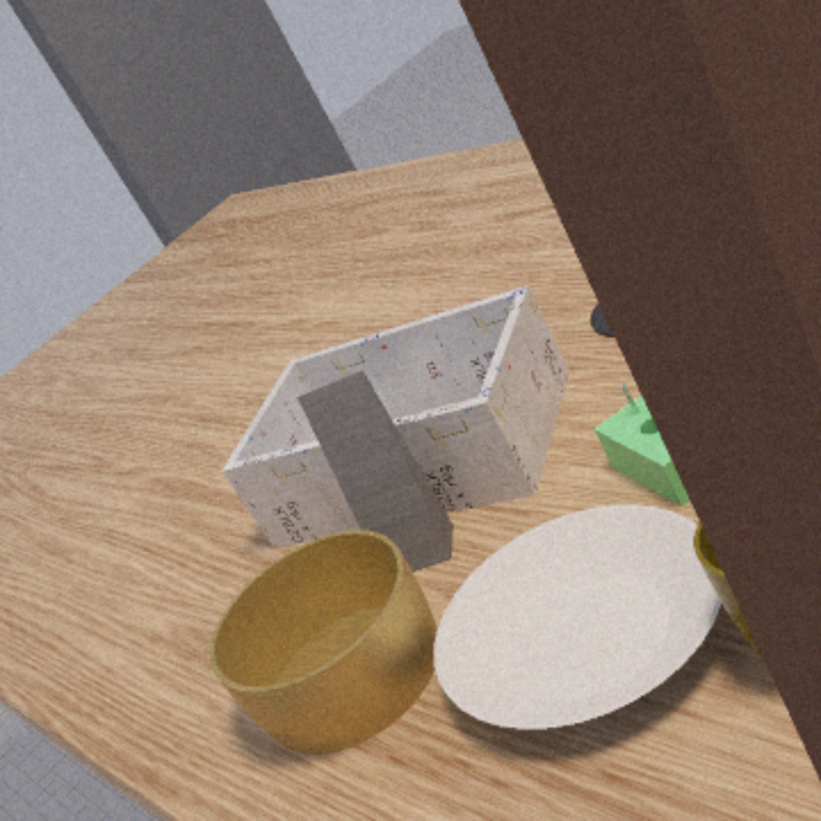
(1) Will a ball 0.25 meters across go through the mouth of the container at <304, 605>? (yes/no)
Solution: No
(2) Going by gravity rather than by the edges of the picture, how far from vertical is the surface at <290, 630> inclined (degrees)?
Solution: 9 degrees
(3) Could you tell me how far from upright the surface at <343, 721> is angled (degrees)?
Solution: 7 degrees
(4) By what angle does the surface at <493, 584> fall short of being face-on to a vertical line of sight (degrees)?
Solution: 35 degrees
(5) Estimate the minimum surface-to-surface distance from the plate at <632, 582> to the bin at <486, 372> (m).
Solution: 0.07 meters
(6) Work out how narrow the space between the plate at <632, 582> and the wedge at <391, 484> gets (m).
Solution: 0.06 meters
